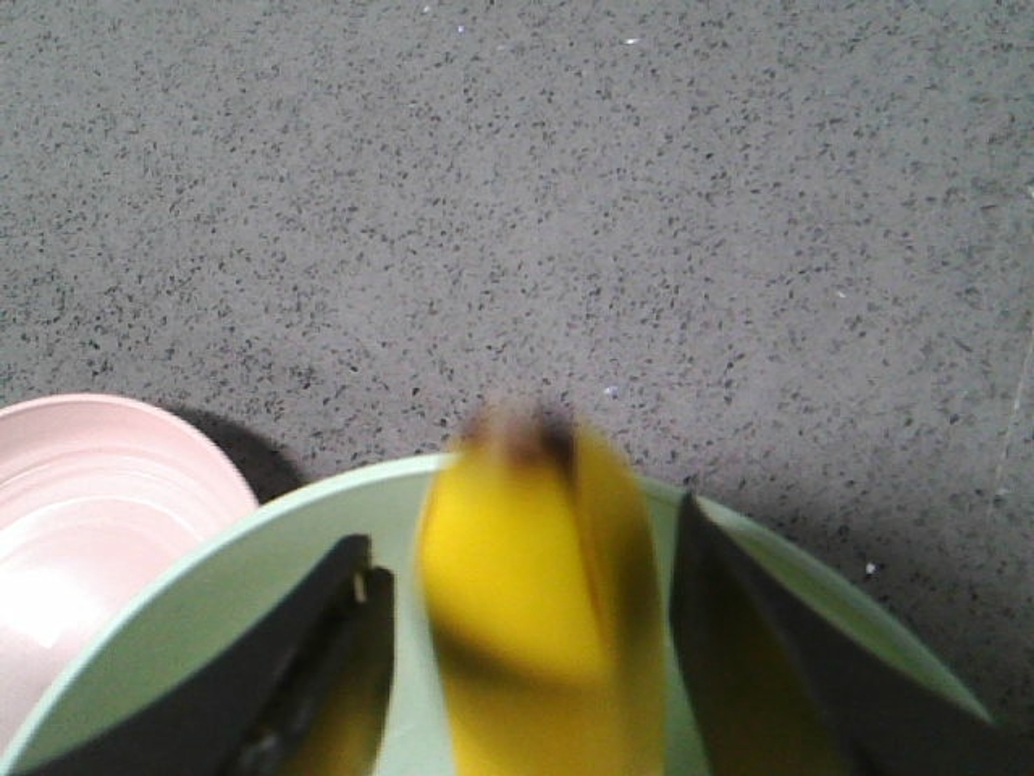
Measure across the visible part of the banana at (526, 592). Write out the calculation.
Actual size ≈ 3.9 cm
Endpoints: (422, 592), (658, 592)
Size in pixels = 658 - 422 = 236 px
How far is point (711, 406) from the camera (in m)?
0.249
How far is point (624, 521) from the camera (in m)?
0.129
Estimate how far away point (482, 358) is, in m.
0.276
